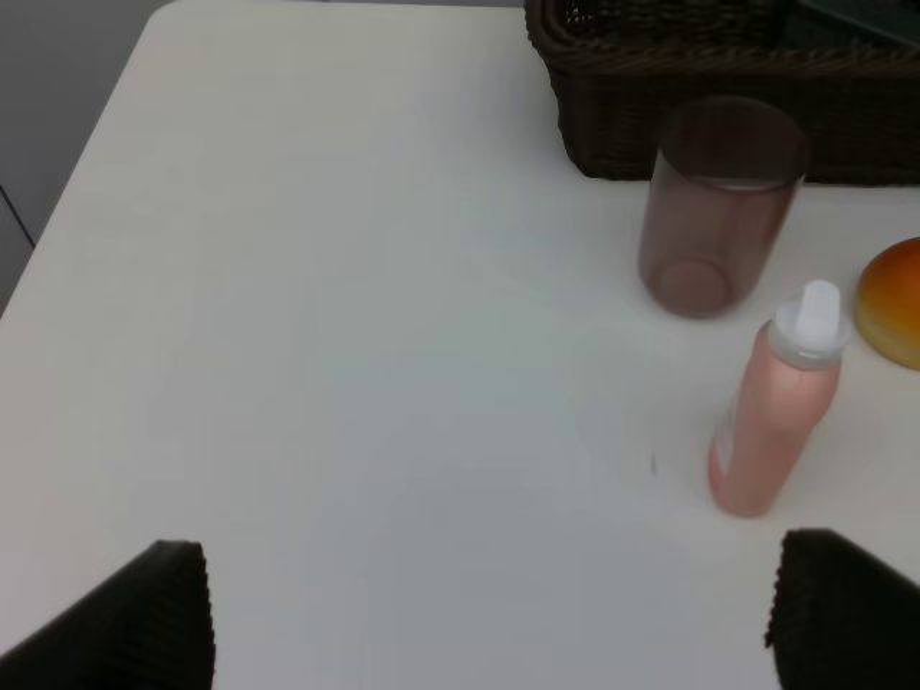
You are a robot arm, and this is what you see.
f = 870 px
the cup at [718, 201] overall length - 11.2cm
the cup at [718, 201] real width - 6.2cm
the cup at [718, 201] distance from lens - 39.5cm
